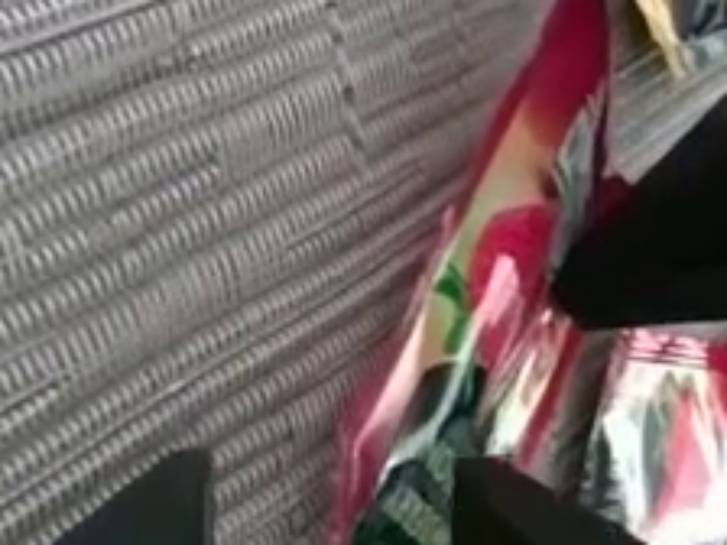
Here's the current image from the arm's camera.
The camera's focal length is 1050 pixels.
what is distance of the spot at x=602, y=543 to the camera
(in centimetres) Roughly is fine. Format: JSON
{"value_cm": 8}
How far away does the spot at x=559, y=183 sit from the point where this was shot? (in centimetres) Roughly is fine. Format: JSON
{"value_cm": 15}
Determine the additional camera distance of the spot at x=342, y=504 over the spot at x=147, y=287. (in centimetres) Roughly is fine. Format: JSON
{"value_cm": 3}
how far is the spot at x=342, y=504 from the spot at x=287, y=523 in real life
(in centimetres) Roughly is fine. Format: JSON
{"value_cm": 1}
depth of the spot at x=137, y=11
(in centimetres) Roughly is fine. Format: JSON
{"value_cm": 10}
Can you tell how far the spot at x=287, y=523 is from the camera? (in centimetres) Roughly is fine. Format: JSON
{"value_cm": 12}
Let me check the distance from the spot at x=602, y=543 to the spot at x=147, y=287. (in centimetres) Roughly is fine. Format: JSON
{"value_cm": 5}
